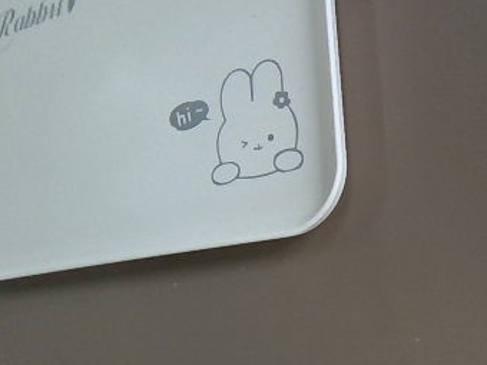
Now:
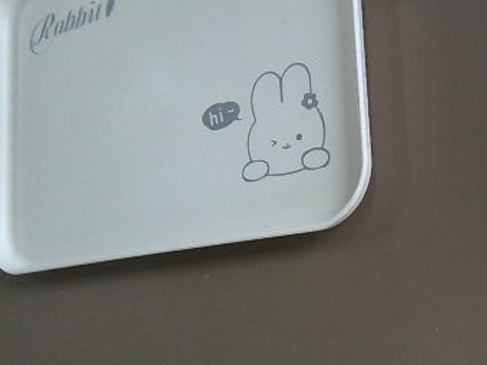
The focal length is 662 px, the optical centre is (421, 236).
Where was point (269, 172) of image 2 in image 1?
[241, 175]
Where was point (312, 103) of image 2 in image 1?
[284, 102]
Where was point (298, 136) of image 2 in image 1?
[270, 137]
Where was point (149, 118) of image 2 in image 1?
[114, 118]
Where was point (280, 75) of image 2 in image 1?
[250, 72]
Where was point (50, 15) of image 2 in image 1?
[10, 10]
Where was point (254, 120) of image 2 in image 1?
[223, 120]
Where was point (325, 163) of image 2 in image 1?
[299, 165]
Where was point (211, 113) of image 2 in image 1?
[178, 113]
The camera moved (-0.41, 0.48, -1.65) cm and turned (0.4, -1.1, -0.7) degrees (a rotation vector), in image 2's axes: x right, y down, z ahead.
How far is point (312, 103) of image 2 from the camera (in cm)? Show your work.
Match in image 1: (284, 102)
Lens distortion: small
Without the rotation = (284, 102) rotated by (-0.4, 1.1, 0.7) degrees = (299, 106)
Disparity in x = 299 − 312 = -13 px
Pixels from centre = 299 − 421 = -122 px
Depth = (focal length × move right − pixels from centre × move ahead) / disparity = (662 × (-0.41) − (-122) × (-1.65)) / (-13) = (-271.42 − 201.3) / (-13) = -472.72 / (-13) = 36.4 cm
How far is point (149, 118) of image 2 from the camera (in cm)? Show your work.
Match in image 1: (114, 118)
Lens distortion: small
Without the rotation = (114, 118) rotated by (-0.4, 1.1, 0.7) degrees = (131, 120)
Disparity in x = 131 − 149 = -18 px
Pixels from centre = 131 − 421 = -290 px
Depth = (focal length × move right − pixels from centre × move ahead) / disparity = (662 × (-0.41) − (-290) × (-1.65)) / (-18) = (-271.42 − 478.5) / (-18) = -749.92 / (-18) = 41.7 cm
